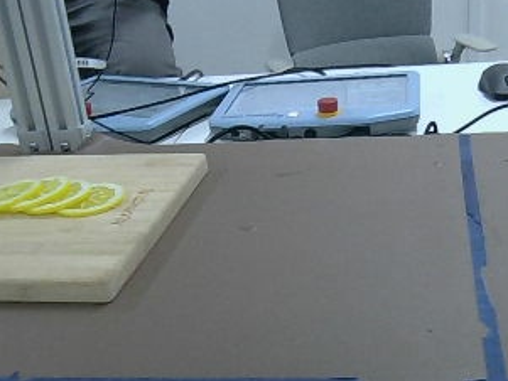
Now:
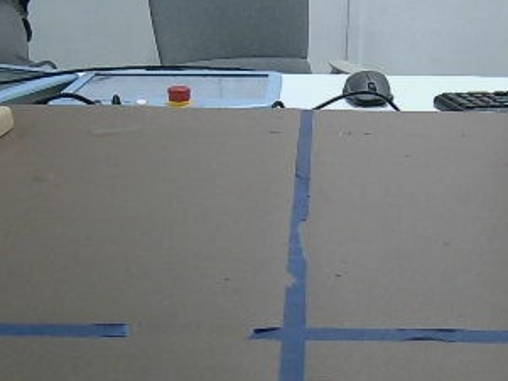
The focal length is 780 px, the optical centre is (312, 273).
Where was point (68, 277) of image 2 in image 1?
[298, 331]
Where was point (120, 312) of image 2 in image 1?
[350, 366]
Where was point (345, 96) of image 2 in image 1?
[482, 92]
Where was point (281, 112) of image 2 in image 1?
[438, 138]
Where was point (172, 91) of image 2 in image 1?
[322, 104]
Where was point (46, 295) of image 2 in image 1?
[286, 350]
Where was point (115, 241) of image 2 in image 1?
[327, 293]
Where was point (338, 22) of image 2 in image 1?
out of view
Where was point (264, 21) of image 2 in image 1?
[387, 0]
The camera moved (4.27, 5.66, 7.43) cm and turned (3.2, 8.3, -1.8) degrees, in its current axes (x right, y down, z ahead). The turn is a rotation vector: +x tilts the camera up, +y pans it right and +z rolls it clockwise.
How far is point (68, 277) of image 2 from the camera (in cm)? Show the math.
In image 1: (298, 331)
Lens distortion: small
With the camera's turn undone = (298, 331) rotated by (-3.2, -8.3, 1.8) degrees = (181, 374)
Shift in x = 181 - 68 = 113 px
Pixels from centre = 181 - 312 = -131 px
Depth = (focal length * move right - pixels from centre * move ahead) / shift = (780 * 4.27 - (-131) * 7.43) / 113 = (3330.6 - (-973.33)) / 113 = 4303.93 / 113 = 38.1 cm
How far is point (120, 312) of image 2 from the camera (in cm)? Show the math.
In image 1: (350, 366)
Lens distortion: small
With the camera's turn undone = (350, 366) rotated by (-3.2, -8.3, 1.8) degrees = (233, 410)
Shift in x = 233 - 120 = 113 px
Pixels from centre = 233 - 312 = -79 px
Depth = (focal length * move right - pixels from centre * move ahead) / shift = (780 * 4.27 - (-79) * 7.43) / 113 = (3330.6 - (-586.97)) / 113 = 3917.57 / 113 = 34.7 cm
